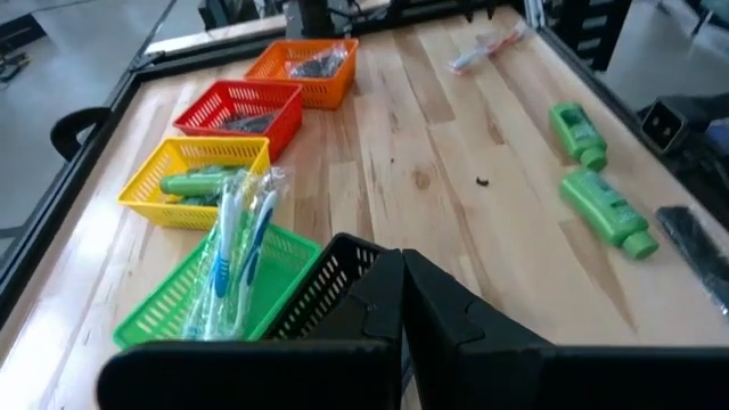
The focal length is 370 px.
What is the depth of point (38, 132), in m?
2.572
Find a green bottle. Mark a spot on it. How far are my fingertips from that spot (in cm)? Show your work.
Where the fingertips would meet: pixel (400, 273), depth ≈ 11.0 cm
Green bottle: pixel (598, 203), depth ≈ 34.9 cm
Forward = object depth - fingertip depth = 34.9 - 11.0 = 23.9 cm
Right of the fingertips ≈ 21.1 cm
Down from the fingertips ≈ -2.4 cm
Straight-line distance = √(forward² + right² + down²) = √(23.9² + 21.1² + (-2.4)²) = 32.0 cm
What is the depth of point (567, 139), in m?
0.422
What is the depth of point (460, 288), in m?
0.078
